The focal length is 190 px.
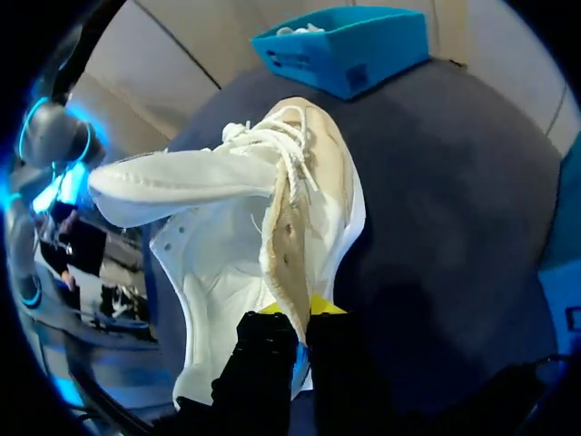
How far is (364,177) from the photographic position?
23.1 cm

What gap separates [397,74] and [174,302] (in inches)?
25.93

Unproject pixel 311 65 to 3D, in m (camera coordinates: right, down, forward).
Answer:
(0.017, -0.300, 0.272)

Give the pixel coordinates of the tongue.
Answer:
[172,182]

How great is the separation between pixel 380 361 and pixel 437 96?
0.416 meters

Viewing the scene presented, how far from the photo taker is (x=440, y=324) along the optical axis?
0.462ft

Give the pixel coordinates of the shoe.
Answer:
(329, 160)

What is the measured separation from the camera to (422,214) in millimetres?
187

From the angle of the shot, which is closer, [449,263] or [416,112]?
[449,263]

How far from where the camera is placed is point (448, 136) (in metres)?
0.198

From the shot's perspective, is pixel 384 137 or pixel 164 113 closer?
pixel 384 137

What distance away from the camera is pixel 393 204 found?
0.675ft

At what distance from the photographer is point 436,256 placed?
6.60 inches

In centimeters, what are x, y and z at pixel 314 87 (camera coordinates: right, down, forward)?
(2.5, -29.8, 34.3)

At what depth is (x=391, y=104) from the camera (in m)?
0.253

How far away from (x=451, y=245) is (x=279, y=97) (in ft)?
1.456

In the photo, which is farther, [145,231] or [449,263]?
[145,231]

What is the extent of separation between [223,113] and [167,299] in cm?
51.7

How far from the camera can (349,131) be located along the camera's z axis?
10.43 inches
